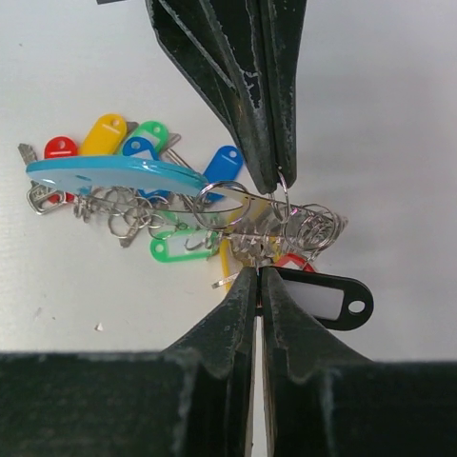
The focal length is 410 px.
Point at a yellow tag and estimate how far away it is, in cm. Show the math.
Pixel: (109, 130)
Edge pixels: (91, 129), (116, 147)
Size in pixels = √((116 − 91)² + (147 − 129)²) = 31 px
True size ≈ 2.2 cm
Depth = focal length × true size ÷ size in pixels = 410 × 2.2 ÷ 31 = 29.1 cm
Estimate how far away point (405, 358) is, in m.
0.316
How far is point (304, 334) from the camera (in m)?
0.087
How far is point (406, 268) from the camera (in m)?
0.335
